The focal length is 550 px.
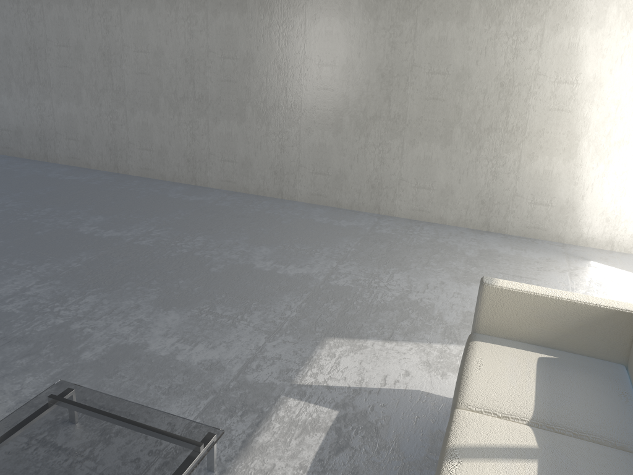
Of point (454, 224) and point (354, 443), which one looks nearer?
point (354, 443)

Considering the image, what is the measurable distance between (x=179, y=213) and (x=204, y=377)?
2568mm

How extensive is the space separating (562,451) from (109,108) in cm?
558

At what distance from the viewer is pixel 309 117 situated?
515 cm

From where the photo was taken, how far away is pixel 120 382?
247cm

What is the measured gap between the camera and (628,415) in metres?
1.84

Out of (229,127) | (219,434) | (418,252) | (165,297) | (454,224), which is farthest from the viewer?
(229,127)

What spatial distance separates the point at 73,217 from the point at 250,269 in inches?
72.2

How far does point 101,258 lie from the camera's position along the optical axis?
3.81 metres

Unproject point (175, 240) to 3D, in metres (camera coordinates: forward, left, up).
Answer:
(4.22, 1.09, -0.02)

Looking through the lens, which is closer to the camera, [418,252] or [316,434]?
[316,434]

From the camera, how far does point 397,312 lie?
3291 mm

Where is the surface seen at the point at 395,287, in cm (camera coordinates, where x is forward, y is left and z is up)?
(362, -52, -33)

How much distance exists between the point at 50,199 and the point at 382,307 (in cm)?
341

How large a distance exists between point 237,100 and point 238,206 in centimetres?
107

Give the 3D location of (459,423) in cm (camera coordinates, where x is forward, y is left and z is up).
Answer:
(176, -46, -59)

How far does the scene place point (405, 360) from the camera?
9.14ft

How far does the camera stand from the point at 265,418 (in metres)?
2.29

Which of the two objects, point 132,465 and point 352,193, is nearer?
point 132,465

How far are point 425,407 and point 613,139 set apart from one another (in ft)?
10.1

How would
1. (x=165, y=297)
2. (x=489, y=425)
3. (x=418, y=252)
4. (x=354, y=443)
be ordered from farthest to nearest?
(x=418, y=252) > (x=165, y=297) > (x=354, y=443) > (x=489, y=425)

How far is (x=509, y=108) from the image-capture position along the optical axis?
4525mm

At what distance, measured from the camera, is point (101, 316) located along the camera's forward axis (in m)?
3.03
